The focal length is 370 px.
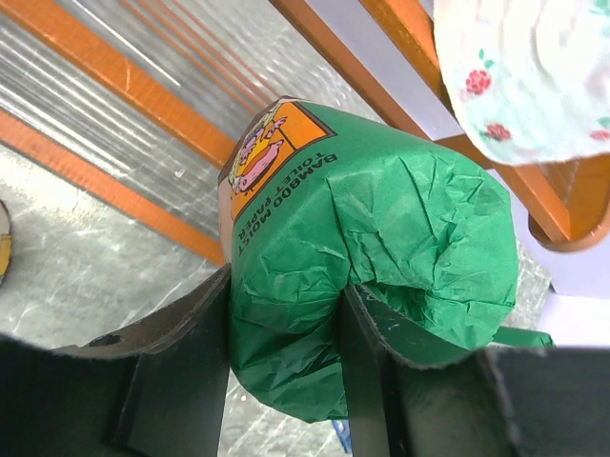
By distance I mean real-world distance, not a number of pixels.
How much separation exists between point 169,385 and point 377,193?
0.072 meters

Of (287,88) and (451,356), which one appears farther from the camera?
(287,88)

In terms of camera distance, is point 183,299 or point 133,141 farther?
point 133,141

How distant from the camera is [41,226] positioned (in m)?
0.318

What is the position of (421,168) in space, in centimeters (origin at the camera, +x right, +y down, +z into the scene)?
(3.5, -1.9, 11.0)

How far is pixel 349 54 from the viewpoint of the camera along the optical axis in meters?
0.293

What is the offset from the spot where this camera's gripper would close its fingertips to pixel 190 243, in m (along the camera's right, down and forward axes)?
(-0.105, -0.006, 0.214)

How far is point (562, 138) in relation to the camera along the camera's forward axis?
14.0 centimetres

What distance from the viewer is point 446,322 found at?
5.39 inches

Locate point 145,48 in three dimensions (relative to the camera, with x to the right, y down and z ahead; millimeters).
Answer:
(-155, -179, 361)

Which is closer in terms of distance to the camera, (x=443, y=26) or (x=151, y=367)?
(x=151, y=367)

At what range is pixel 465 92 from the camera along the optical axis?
0.146 metres

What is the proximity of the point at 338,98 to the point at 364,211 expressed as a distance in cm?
41.8

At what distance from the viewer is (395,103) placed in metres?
0.323

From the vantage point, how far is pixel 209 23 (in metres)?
0.394

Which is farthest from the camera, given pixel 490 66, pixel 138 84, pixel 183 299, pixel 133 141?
pixel 133 141

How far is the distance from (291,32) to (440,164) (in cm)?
40.7

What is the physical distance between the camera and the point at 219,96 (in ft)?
1.319

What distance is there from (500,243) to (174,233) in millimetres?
297

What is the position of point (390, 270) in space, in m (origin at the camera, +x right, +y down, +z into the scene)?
(0.027, 0.013, 0.118)

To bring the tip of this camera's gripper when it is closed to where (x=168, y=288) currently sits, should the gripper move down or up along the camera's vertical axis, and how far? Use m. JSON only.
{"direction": "down", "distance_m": 0.040}

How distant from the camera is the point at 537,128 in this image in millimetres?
139

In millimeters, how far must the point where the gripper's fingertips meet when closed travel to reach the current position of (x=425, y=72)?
100

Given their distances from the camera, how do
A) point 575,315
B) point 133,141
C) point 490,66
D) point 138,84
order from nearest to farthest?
point 490,66 → point 138,84 → point 133,141 → point 575,315

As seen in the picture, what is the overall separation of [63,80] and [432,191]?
1.152 ft

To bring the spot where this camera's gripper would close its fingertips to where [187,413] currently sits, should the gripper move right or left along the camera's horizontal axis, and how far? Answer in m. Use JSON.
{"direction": "left", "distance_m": 0.020}
